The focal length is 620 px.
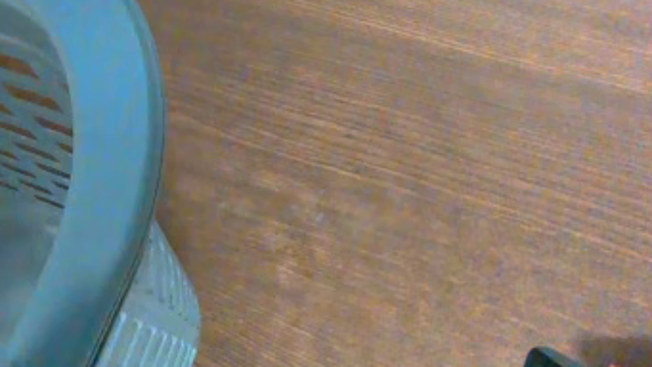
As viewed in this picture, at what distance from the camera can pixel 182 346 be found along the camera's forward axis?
1.056ft

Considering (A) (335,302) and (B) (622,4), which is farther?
(B) (622,4)

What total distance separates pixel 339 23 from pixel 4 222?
27.0 centimetres

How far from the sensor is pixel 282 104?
0.43 m

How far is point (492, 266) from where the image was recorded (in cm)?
39.3

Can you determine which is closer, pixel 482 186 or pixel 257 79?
pixel 482 186

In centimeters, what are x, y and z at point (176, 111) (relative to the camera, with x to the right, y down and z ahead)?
(-10.8, -5.2, 43.8)

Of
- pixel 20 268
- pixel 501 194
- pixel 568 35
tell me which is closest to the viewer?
pixel 20 268

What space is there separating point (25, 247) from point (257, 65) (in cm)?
20.3

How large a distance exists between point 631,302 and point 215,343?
241 mm

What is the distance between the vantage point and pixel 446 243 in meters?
0.40

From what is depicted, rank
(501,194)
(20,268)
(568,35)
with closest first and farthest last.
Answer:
(20,268) → (501,194) → (568,35)

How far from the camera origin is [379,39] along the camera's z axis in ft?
1.47

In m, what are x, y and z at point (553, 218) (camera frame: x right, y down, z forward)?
(0.133, 0.021, 0.401)

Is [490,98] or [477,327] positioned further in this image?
[490,98]

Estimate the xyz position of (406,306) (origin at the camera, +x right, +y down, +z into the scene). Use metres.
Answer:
(0.046, 0.074, 0.387)

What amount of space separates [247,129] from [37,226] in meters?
0.15

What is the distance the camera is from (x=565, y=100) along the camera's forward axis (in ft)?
1.40

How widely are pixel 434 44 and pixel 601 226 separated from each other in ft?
0.51

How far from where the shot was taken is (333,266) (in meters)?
0.40

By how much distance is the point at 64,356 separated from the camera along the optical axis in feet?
0.33

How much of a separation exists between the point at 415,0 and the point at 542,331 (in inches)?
9.22

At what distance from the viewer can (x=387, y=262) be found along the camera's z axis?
39.6 centimetres
